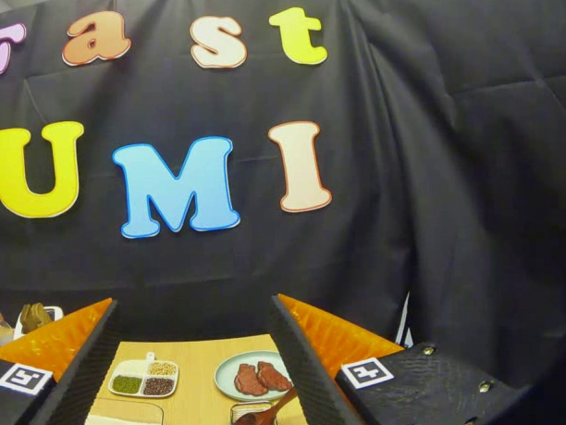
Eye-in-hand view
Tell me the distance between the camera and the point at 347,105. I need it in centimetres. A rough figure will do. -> 98 cm
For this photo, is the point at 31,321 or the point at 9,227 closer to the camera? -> the point at 31,321
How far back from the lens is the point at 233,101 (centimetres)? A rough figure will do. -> 84 cm
